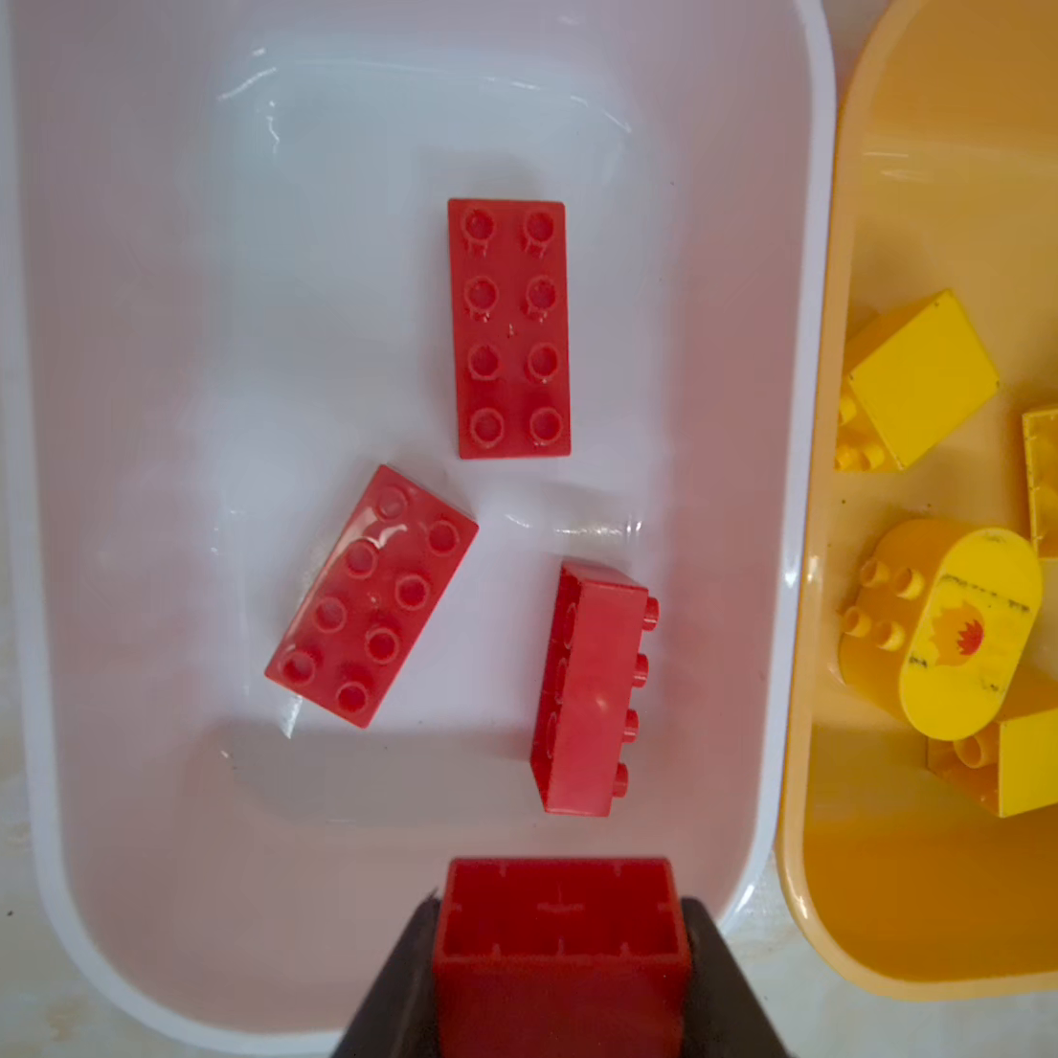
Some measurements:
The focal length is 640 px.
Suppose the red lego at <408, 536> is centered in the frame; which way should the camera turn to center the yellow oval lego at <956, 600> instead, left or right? right
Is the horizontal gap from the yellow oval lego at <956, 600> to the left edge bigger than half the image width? yes
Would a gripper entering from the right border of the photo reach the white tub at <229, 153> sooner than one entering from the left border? no
